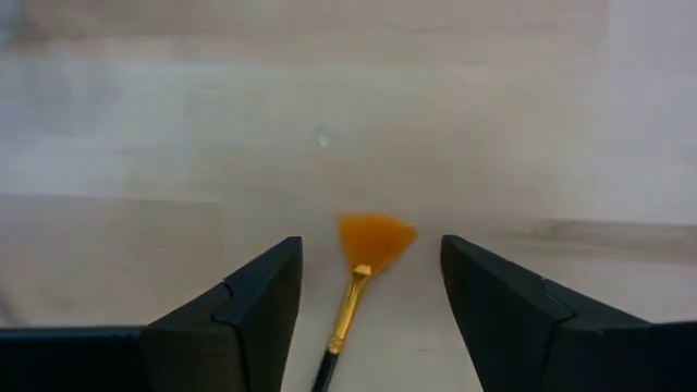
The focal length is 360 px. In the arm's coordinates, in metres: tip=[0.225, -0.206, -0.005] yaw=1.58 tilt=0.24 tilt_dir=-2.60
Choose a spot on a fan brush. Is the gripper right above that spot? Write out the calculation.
Fan brush: pixel (359, 273)
Where the gripper would land: (381, 248)
Error right in the picture ≈ -0.007 m
Error up in the picture ≈ -0.009 m
Picture right, in the arm's axes = (cos(yaw), sin(yaw)) = (cos(1.58), sin(1.58)) = (-0.009, 1.000)
Picture up, in the arm's axes = (-sin(yaw), cos(yaw)) = (-1.000, -0.009)
Move = error right * picture right + error up * picture up = -0.007 * (-0.009, 1.000) + (-0.009) * (-1.000, -0.009) = (0.009, -0.007) m
Target = tip + move = (0.225, -0.206) + (0.009, -0.007) = (0.234, -0.213) m
Distance to move = sqrt(0.009^2 + (-0.007)^2) = 0.011 m
Lined up (within 0.02 m)? 0.011 < 0.02, so yes
